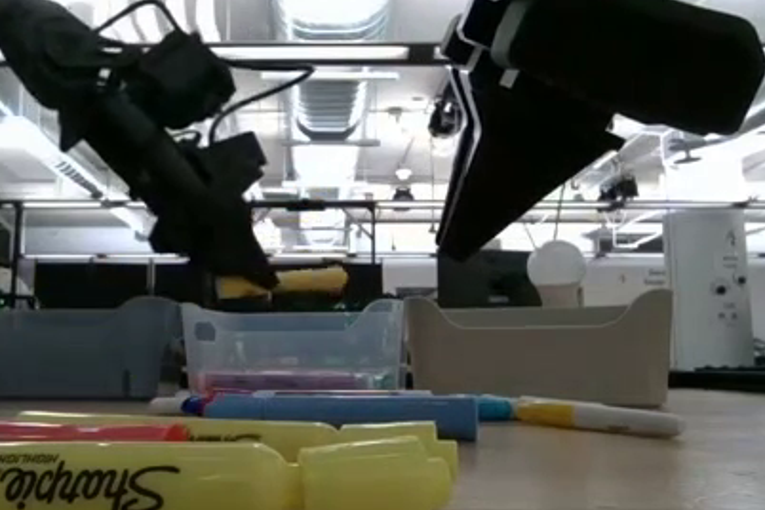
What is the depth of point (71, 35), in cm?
48.0
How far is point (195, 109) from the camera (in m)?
0.545
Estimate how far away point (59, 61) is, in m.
0.474
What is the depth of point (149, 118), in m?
0.513
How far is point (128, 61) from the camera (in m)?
0.497
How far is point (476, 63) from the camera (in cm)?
25.6
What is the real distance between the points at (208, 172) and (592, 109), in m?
0.364
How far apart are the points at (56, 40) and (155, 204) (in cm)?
14.2
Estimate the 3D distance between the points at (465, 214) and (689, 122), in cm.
9.9
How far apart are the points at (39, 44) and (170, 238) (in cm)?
19.3
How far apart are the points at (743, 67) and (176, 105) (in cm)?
44.6
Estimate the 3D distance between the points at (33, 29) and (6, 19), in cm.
2.0
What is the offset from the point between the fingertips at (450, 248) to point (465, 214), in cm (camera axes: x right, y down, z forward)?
0.2, -1.2, -2.0
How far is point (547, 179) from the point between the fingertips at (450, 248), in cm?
5.1
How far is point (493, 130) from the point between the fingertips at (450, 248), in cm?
5.9
